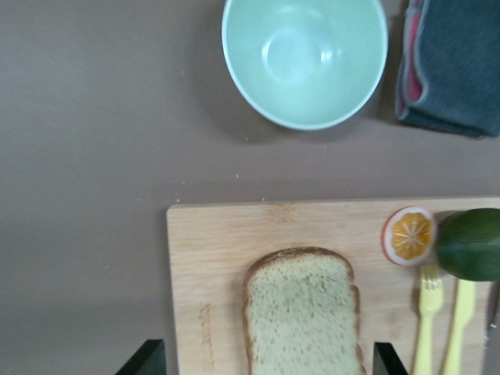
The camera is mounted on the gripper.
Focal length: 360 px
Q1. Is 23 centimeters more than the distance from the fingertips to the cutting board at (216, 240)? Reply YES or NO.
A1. YES

